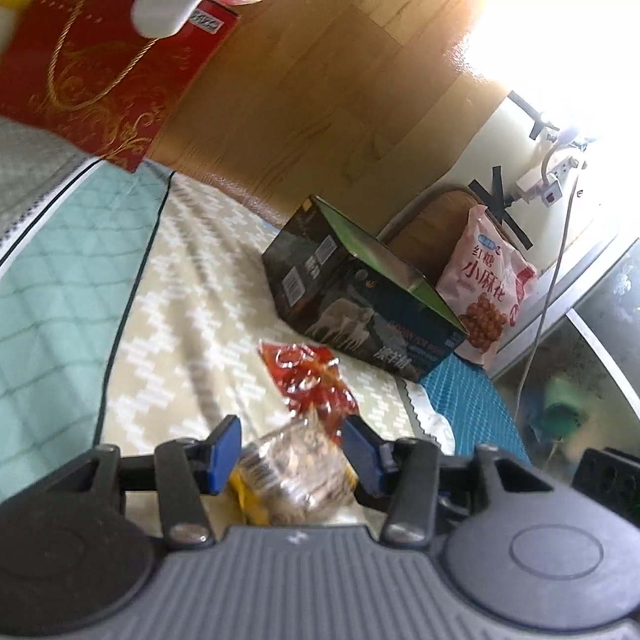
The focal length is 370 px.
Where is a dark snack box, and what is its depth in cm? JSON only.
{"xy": [338, 285], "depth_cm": 28.1}
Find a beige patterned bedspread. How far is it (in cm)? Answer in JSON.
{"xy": [188, 365], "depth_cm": 20.0}
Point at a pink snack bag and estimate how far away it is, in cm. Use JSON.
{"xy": [486, 281], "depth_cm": 53.6}
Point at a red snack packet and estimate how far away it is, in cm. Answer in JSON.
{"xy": [305, 374], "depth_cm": 26.1}
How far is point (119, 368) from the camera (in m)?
0.168
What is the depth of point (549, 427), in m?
0.628
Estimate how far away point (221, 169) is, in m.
0.447
